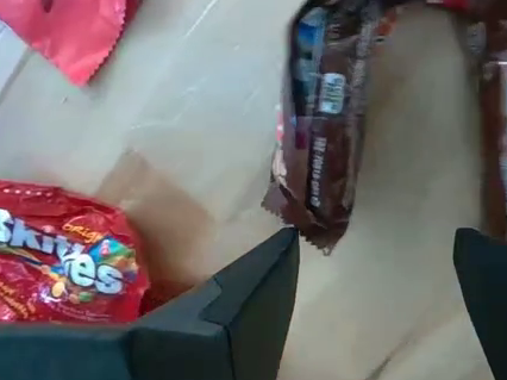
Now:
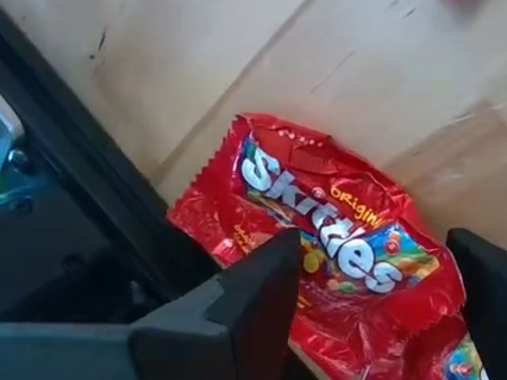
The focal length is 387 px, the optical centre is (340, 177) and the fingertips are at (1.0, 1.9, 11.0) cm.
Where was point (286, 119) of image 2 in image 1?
[11, 180]
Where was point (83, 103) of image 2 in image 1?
out of view
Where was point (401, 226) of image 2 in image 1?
[110, 235]
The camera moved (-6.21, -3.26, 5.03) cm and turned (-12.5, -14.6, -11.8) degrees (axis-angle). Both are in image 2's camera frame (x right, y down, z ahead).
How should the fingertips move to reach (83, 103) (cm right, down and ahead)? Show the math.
In image 1: out of view, so can't triangulate
Depth ≈ 13.3 cm
Right of the camera = (x − centre x) × depth ÷ focal length = (83 − 340) × 13.3 ÷ 387 = -8.8 cm
Down from the camera = (y − centre y) × depth ÷ focal length = (103 − 177) × 13.3 ÷ 387 = -2.5 cm
From the fingertips = (right, down, depth) − fingertips = (-8.8, -2.5, 13.3) − (1.0, 1.9, 11.0) = (-9.8, -4.4, 2.3) cm
Would closing now pinch that exact spot? no
